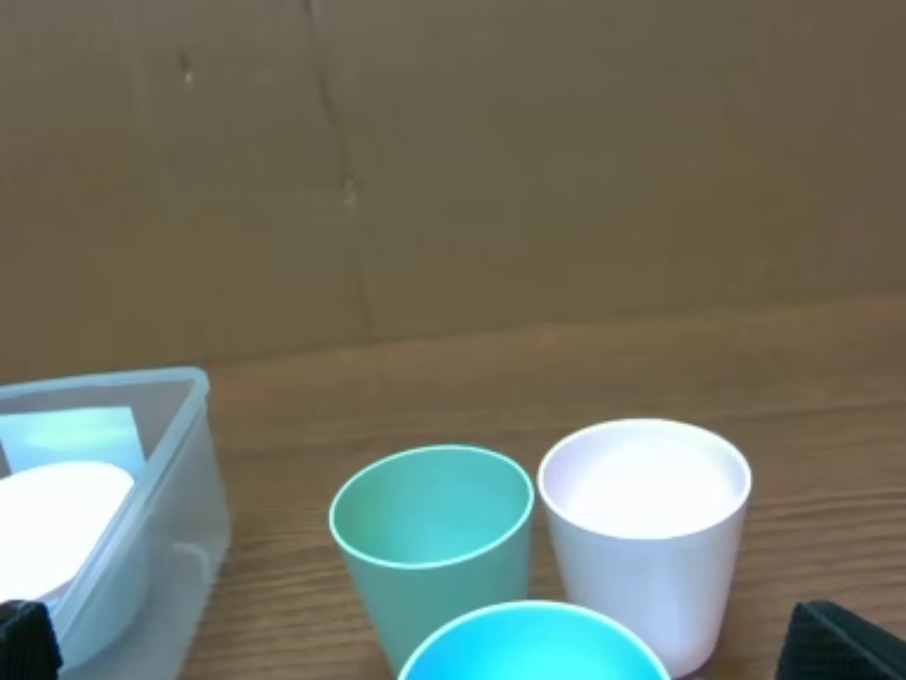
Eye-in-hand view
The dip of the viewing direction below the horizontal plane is 24°.
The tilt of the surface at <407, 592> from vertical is 8°.
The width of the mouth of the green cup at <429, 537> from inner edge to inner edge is 71 mm.
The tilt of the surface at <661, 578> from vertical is 8°.
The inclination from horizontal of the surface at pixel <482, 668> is 80°.
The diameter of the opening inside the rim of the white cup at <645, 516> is 67 mm.
